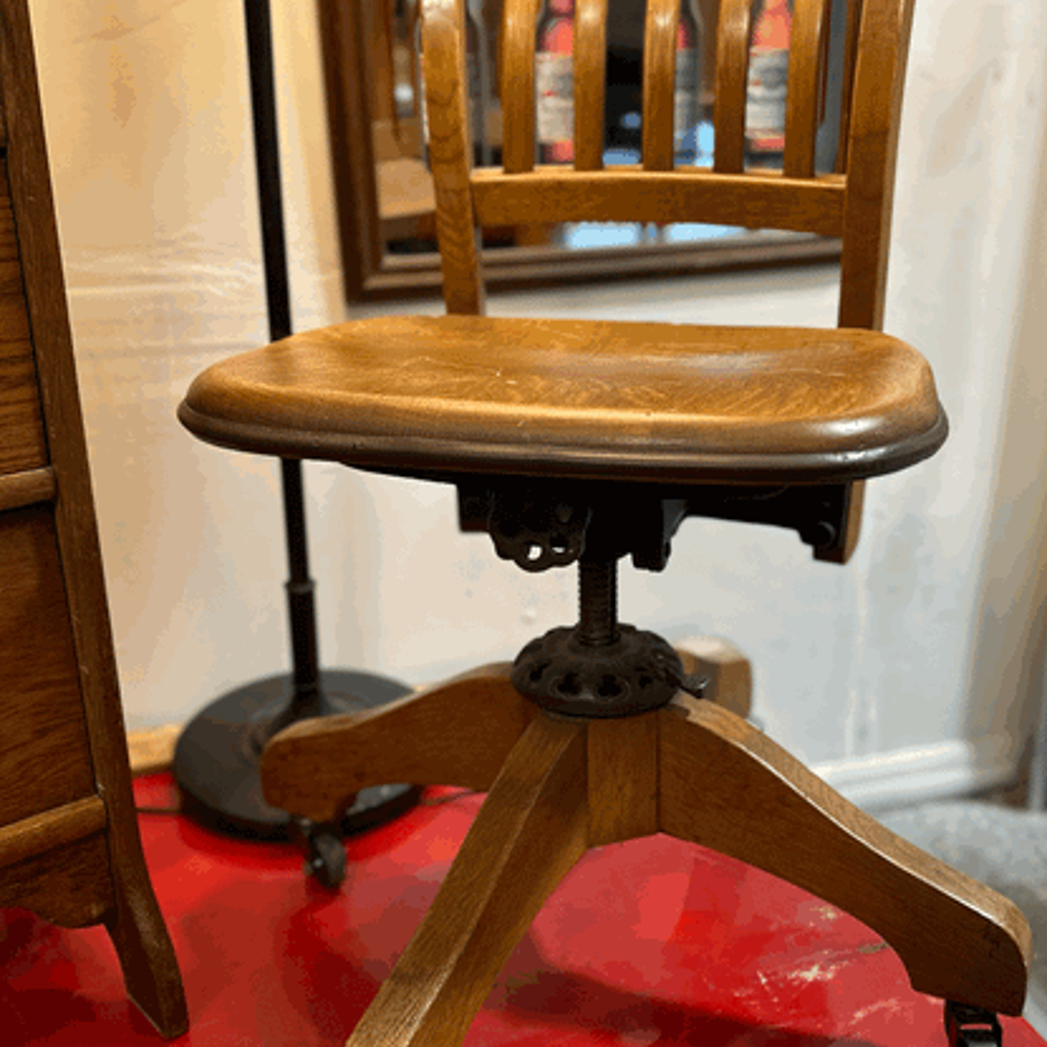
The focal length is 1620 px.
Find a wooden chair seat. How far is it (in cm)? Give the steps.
Position in the image: (576, 399)
Endpoints: (190, 392), (939, 407)
Apparent size = √((939 − 190)² + (407 − 392)²) = 749 px
Actual size ≈ 39.3 cm
Depth = focal length × actual size / apparent size = 1620 × 39.3 / 749 = 85.0 cm
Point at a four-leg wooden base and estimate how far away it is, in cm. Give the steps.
Position in the image: (558, 826)
Endpoints: (278, 803), (997, 894)
Apparent size = √((997 − 278)² + (894 − 803)²) = 725 px
Actual size ≈ 43.7 cm
Depth = focal length × actual size / apparent size = 1620 × 43.7 / 725 = 97.6 cm
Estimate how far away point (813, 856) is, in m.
0.982
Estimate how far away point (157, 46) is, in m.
1.297
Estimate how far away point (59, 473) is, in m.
0.917
